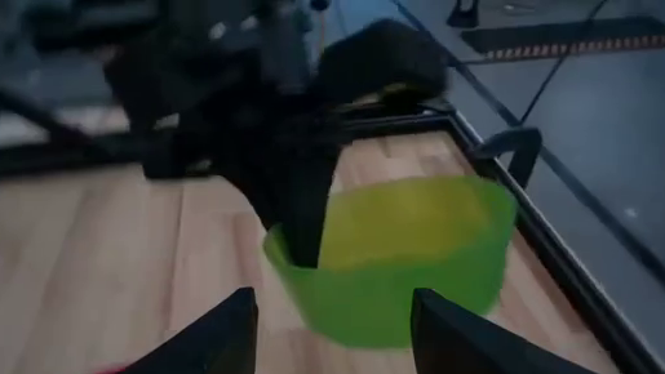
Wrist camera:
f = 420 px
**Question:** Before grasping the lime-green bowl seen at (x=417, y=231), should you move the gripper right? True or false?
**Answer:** True.

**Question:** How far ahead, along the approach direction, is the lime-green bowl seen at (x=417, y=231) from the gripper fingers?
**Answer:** 15.2 cm.

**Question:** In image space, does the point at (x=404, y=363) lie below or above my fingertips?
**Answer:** Below.

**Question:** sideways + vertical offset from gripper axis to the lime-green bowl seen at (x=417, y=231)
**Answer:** Right: 6.8 cm; down: 3.5 cm.

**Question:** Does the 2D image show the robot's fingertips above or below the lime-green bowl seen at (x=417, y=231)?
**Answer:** Below.

